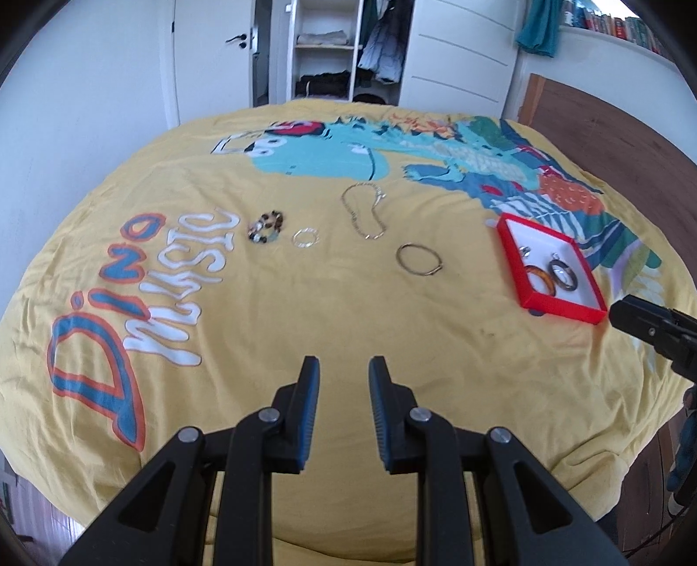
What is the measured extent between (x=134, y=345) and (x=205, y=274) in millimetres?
131

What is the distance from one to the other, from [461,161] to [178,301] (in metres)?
0.768

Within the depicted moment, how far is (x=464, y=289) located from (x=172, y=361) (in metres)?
0.368

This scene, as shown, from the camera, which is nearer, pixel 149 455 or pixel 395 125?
pixel 149 455

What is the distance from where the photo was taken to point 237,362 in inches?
9.40

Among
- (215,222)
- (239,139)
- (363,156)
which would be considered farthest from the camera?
(239,139)

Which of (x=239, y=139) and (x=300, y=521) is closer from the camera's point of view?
(x=300, y=521)

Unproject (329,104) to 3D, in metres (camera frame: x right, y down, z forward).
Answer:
(-0.080, -0.780, 0.989)

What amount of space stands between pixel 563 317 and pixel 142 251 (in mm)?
675

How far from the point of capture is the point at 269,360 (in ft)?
0.809

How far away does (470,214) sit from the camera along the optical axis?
0.477 meters

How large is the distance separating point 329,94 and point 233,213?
1.456 m

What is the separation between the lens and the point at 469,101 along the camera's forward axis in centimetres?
131.0

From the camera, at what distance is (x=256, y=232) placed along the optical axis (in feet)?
1.271

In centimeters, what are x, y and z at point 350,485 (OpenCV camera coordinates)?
(0.3, 16.4, 17.4)

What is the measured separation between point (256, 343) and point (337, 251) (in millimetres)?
173

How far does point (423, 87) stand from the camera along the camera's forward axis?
4.142ft

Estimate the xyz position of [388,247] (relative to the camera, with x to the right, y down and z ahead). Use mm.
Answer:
(58, -53, 391)

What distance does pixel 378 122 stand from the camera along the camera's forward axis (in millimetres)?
862

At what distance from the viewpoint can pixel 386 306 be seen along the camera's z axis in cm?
31.4

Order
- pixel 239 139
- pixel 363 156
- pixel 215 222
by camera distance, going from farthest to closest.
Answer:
pixel 239 139
pixel 363 156
pixel 215 222

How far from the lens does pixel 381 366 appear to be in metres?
0.108

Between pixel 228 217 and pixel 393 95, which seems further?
pixel 393 95
